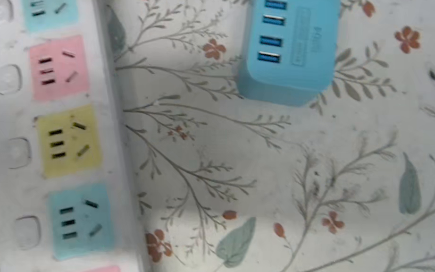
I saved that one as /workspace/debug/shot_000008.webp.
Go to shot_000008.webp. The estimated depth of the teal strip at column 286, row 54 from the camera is 192 millimetres.
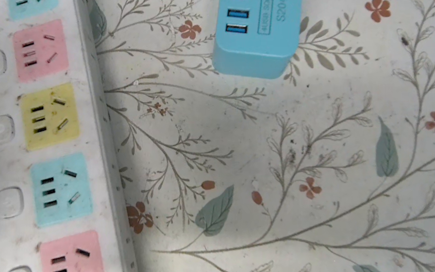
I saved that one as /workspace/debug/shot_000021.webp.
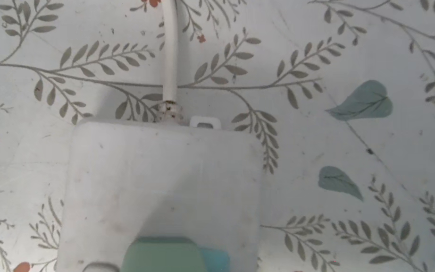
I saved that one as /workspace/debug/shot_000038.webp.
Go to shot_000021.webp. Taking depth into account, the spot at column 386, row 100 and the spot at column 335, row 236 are 88 millimetres apart.
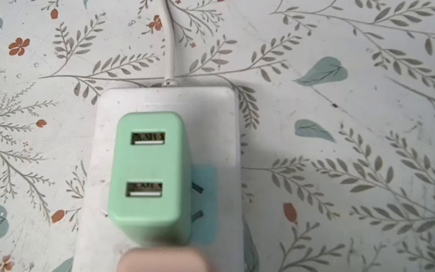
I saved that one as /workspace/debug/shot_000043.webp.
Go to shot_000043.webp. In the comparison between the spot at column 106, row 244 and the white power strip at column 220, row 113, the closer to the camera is the spot at column 106, row 244.
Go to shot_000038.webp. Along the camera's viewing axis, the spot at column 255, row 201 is 129 millimetres out.
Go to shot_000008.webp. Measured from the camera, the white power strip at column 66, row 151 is 169 millimetres away.
